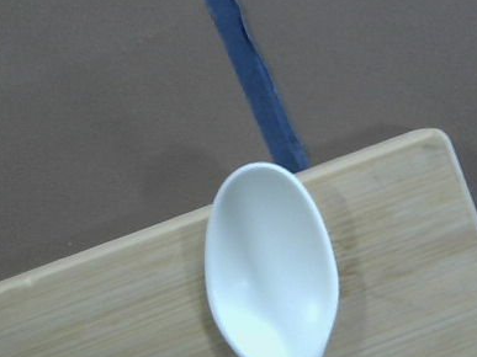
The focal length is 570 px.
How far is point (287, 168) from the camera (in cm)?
17.1
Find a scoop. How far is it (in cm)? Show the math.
Pixel: (271, 280)
Edges: (207, 295), (338, 295)
Size in the image = 338 - 207 = 131 px
Physical size ≈ 3.3 cm
Depth = focal length * physical size / size in the image = 570 * 3.3 / 131 = 14.4 cm
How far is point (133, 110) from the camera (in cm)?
17.0
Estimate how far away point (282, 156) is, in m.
0.171
